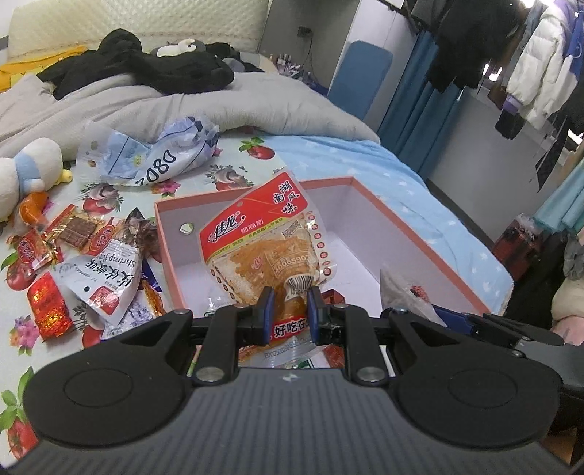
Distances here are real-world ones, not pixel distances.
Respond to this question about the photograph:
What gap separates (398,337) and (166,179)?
49.1 cm

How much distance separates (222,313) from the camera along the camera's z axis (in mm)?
93

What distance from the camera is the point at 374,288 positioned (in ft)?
1.361

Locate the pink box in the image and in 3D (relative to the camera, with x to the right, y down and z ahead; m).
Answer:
(389, 234), at (0.145, 0.009, 0.390)

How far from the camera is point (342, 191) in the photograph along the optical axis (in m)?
0.436

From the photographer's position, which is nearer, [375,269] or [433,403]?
[433,403]

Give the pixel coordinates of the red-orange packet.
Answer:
(266, 244)

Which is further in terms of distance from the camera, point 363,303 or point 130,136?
point 130,136

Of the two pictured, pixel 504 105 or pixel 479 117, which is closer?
pixel 504 105

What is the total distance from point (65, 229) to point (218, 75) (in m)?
0.641

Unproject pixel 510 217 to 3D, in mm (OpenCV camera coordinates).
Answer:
(1690, -90, 1605)

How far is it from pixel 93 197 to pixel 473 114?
92.86 inches

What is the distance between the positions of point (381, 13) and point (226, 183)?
1.853m

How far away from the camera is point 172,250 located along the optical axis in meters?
0.330

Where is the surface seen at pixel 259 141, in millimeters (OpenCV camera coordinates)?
(-87, -232, 694)

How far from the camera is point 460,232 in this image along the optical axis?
25.37 inches

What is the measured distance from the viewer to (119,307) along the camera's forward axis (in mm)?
254

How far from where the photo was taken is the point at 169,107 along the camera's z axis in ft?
1.850

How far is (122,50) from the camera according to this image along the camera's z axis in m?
0.636
